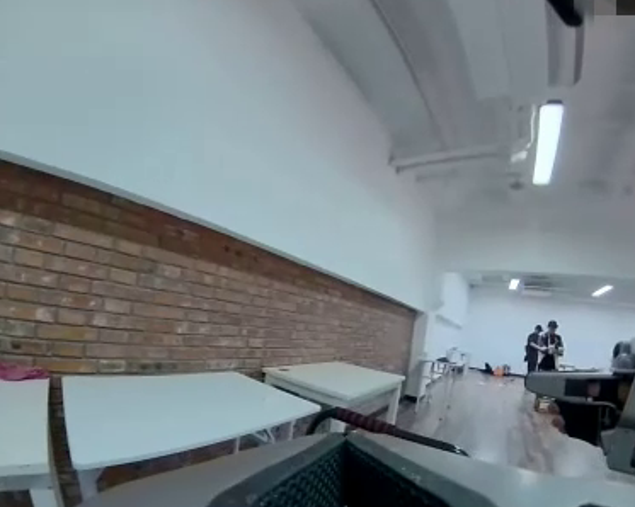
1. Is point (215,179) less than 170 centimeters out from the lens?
yes
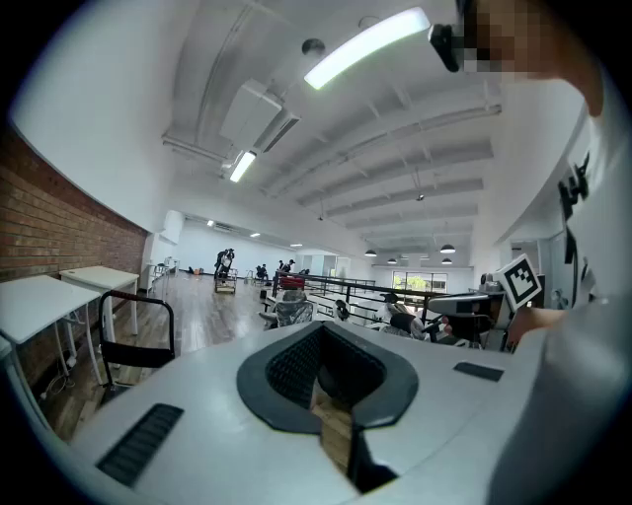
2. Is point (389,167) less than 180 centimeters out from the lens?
no
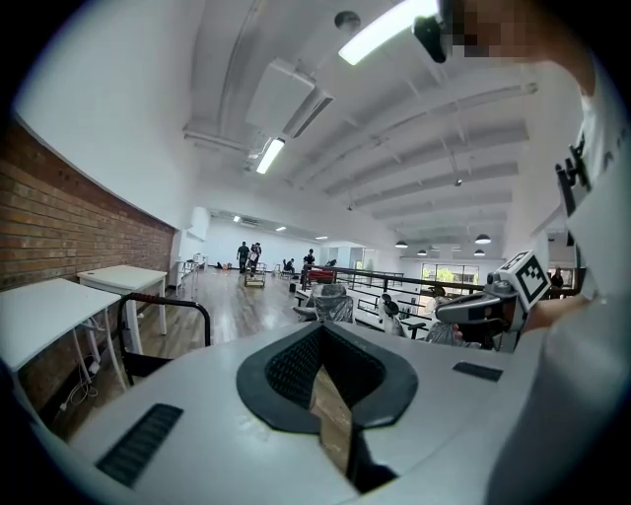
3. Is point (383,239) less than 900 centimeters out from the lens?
yes
